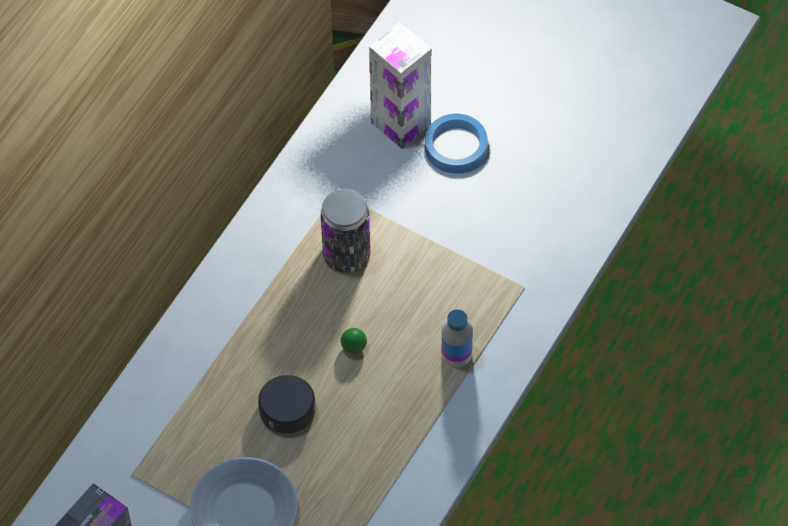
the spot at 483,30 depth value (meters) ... 4.35
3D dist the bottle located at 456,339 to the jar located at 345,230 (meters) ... 0.24
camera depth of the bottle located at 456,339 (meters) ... 3.95
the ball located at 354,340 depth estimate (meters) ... 4.00
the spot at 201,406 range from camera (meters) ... 3.98
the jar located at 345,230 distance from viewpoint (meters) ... 4.00
